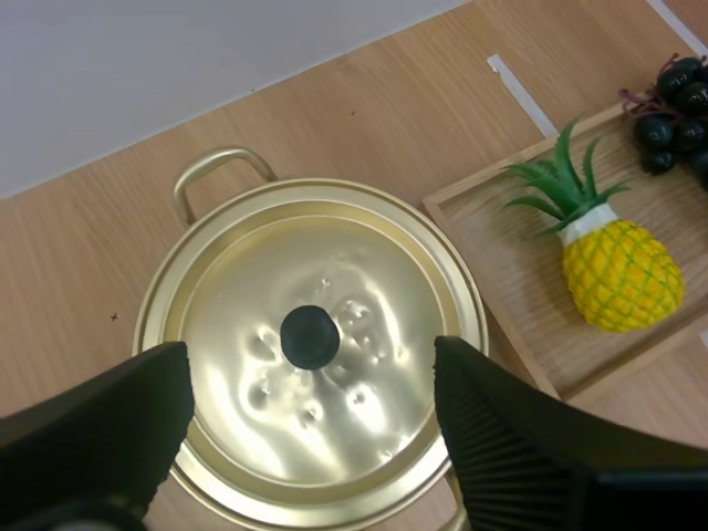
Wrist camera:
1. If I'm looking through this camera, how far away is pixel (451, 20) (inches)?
About 14.4 inches.
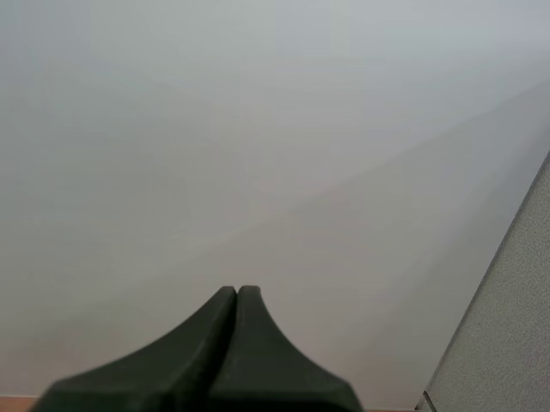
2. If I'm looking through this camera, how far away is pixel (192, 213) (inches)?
About 16.4 inches.
